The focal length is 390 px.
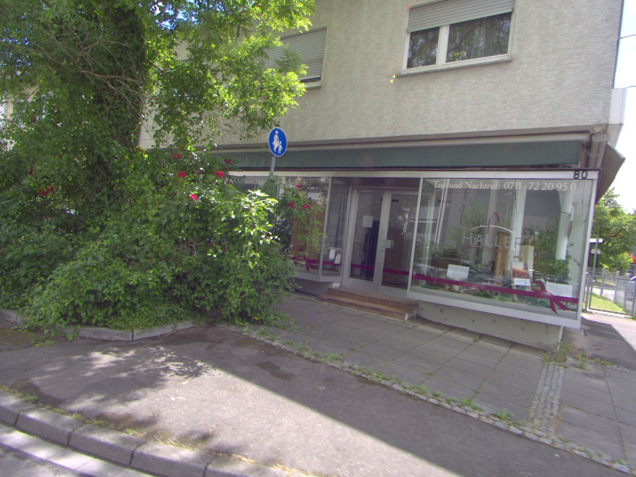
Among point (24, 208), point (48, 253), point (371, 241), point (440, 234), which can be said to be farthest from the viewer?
point (371, 241)

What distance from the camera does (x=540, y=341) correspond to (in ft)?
21.4

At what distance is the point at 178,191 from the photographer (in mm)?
5487

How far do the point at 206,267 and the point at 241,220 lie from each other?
2.75 ft

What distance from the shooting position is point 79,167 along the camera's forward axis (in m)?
5.48

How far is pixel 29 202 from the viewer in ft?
18.6

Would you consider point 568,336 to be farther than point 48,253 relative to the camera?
Yes

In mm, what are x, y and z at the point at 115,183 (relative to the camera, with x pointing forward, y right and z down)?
(5952, -3031, -788)

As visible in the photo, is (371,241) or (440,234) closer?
(440,234)

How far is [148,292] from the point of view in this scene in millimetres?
4955

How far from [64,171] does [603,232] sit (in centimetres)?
3763

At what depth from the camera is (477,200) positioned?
12.1 meters

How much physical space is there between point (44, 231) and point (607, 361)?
29.5 ft

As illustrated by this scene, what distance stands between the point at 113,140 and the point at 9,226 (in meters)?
1.78

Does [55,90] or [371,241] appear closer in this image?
[55,90]

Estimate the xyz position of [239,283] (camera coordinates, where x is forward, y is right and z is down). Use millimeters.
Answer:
(5498, -1098, 602)

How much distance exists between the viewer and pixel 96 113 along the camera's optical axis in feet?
18.4

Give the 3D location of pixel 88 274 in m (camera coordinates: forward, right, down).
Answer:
(4.58, -2.64, 0.40)

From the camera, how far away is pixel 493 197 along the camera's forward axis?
11.8m

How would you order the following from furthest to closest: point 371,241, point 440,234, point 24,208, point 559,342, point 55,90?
1. point 371,241
2. point 440,234
3. point 559,342
4. point 24,208
5. point 55,90

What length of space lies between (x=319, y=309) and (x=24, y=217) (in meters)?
5.08

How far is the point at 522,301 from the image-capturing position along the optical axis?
22.6ft

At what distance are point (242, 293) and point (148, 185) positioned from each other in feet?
7.82
